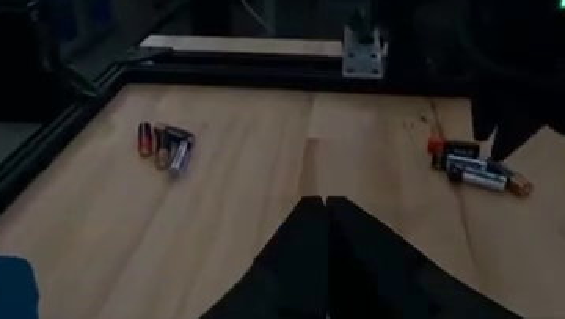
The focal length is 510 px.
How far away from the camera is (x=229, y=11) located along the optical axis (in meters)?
1.736

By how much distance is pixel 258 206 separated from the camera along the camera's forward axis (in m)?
0.438

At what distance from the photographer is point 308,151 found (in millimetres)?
512

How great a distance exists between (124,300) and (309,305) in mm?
319

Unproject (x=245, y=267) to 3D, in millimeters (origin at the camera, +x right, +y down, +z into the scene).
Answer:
(-27, 79, 376)

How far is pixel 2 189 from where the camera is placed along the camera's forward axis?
0.441 metres

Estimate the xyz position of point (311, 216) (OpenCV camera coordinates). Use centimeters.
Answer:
(0.5, 1.0, 9.4)

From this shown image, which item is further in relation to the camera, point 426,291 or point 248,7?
point 248,7

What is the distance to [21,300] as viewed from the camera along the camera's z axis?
0.295m

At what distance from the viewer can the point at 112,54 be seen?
3.055 m

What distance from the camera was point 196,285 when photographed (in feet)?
1.192

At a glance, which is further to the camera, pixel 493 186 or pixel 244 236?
pixel 493 186

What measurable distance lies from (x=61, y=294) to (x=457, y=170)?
34.1 centimetres

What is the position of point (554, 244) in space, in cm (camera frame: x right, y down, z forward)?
(21.0, 6.5, 39.5)

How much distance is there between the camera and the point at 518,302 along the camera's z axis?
0.347 metres

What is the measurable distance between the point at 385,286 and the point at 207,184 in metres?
0.407

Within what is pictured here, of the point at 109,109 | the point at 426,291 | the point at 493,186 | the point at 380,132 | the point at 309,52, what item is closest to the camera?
the point at 426,291

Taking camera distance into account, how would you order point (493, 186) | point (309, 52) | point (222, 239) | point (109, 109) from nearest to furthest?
point (222, 239) → point (493, 186) → point (109, 109) → point (309, 52)

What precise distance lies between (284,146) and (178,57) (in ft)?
0.854

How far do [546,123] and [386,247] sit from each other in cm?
27.8

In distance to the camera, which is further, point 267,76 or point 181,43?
point 181,43

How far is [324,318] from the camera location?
0.061 m

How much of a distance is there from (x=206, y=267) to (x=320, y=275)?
319 mm
